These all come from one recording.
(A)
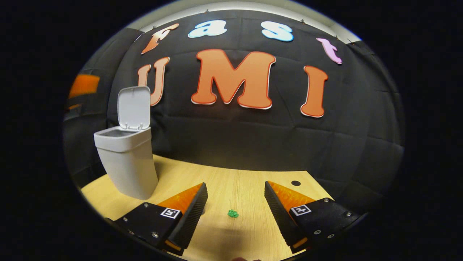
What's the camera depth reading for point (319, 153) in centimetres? 57.9 cm
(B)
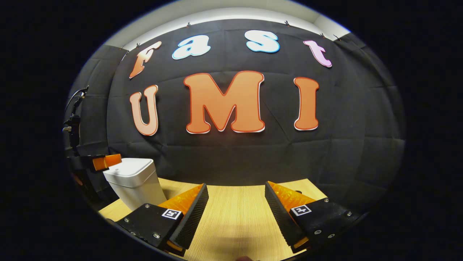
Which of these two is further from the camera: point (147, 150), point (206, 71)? Point (147, 150)
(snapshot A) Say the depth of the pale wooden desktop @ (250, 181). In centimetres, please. 55.7 cm
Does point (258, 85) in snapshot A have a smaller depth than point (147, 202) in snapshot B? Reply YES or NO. NO
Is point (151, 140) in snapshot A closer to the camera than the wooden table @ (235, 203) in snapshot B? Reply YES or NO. NO
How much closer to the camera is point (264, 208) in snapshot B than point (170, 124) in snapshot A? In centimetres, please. 10.8 cm
